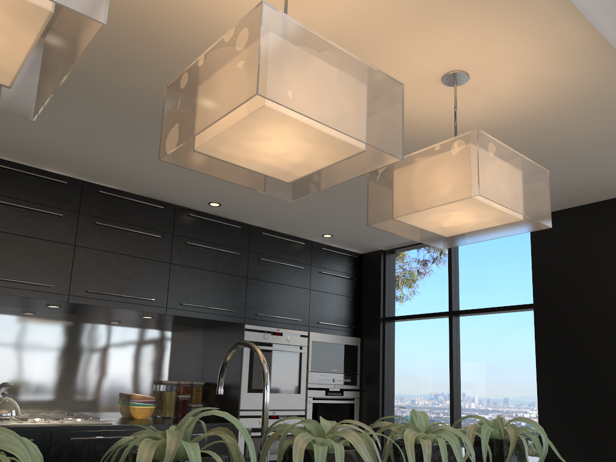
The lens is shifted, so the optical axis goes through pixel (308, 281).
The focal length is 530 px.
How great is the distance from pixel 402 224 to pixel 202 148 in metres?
1.10

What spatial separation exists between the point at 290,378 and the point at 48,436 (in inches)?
79.8

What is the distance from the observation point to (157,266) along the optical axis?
406 cm

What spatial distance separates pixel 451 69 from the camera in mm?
2318

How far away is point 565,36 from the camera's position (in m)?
2.08

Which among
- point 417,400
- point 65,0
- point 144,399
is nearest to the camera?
point 65,0

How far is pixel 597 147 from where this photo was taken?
2988 millimetres

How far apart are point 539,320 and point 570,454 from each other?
38.2 inches

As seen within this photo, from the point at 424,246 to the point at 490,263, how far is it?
747 millimetres

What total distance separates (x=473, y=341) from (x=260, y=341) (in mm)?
1828

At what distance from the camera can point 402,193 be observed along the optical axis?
7.06 feet

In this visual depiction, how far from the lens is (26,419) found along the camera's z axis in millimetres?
3555

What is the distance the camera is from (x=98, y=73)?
2.46 m

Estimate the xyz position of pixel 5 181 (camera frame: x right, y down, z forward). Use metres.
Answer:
(-1.97, -0.65, 3.45)

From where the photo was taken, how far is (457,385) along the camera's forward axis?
15.1ft

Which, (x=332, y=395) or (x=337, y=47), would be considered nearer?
(x=337, y=47)

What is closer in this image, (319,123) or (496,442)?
(319,123)

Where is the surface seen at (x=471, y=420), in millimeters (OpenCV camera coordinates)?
(1367, 1158, 4446)

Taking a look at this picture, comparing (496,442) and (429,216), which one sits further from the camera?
(429,216)

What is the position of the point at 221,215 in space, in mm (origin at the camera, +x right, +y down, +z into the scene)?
(-727, -563, 4472)

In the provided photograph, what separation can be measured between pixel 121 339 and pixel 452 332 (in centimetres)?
286

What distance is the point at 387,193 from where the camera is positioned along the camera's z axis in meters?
2.21

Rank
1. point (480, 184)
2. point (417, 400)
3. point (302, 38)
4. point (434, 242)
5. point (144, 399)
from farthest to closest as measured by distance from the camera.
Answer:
point (417, 400), point (144, 399), point (434, 242), point (480, 184), point (302, 38)
